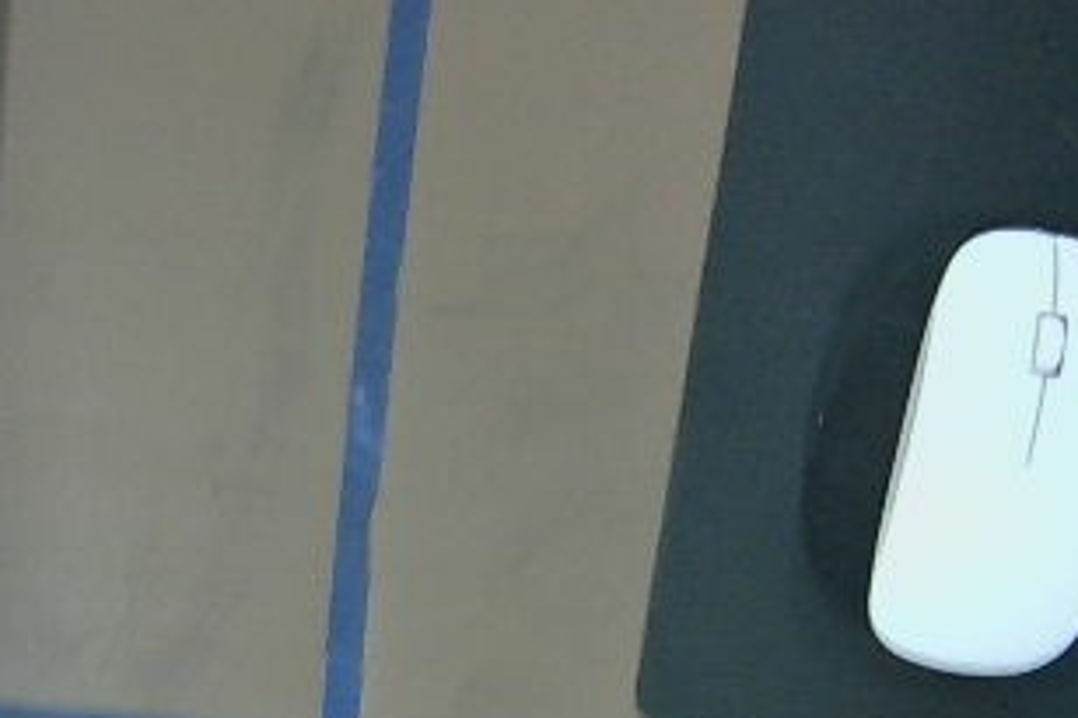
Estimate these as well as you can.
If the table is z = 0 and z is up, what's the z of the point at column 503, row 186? Its height is 0.000 m.
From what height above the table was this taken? The camera is at 0.411 m.
